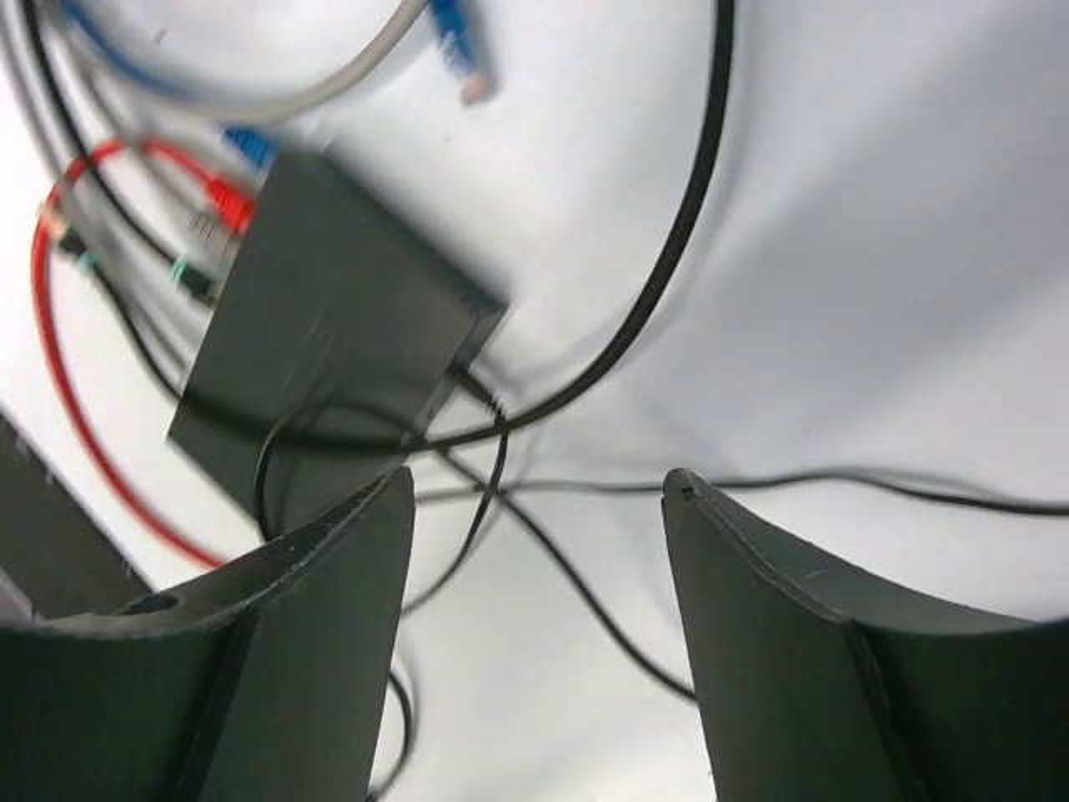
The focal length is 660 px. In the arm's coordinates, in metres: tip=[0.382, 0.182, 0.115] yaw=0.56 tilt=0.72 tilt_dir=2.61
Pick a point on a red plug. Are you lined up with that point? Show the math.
Red plug: pixel (231, 201)
Where the gripper would land if lowered straight down: (642, 386)
Offset right in the picture: about -0.171 m
Offset up in the picture: about 0.068 m
Picture right, in the arm's axes = (cos(yaw), sin(yaw)) = (cos(0.56), sin(0.56)) = (0.847, 0.531)
Picture up, in the arm's axes = (-sin(yaw), cos(yaw)) = (-0.531, 0.847)
Move = offset right * picture right + offset up * picture up = -0.171 * (0.847, 0.531) + 0.068 * (-0.531, 0.847) = (-0.181, -0.033) m
New position = tip + move = (0.382, 0.182) + (-0.181, -0.033) = (0.201, 0.149) m
Distance to move = sqrt((-0.181)^2 + (-0.033)^2) = 0.184 m
Lined up (within 0.02 m)? 0.184 >= 0.02, so no
